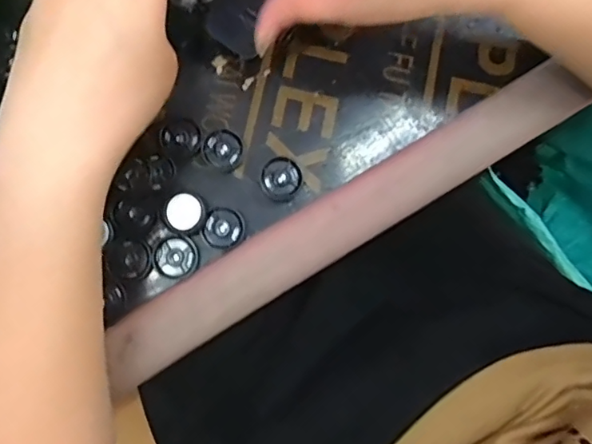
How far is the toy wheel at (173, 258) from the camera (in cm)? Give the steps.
Opposite edges: (153, 258), (199, 258)
Real size ≈ 2.5 cm
Apparent size = 199 - 153 = 46 px
Focal length ≈ 530 px
Depth = focal length × real size / apparent size = 530 × 2.5 / 46 = 28.8 cm
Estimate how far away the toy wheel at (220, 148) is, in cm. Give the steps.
Opposite edges: (223, 129), (223, 172)
Real size ≈ 2.5 cm
Apparent size = 172 - 129 = 43 px
Depth = focal length × real size / apparent size = 530 × 2.5 / 43 = 30.8 cm
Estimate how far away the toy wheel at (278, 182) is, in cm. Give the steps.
Opposite edges: (280, 156), (280, 202)
Real size ≈ 2.6 cm
Apparent size = 202 - 156 = 46 px
Depth = focal length × real size / apparent size = 530 × 2.6 / 46 = 30.0 cm
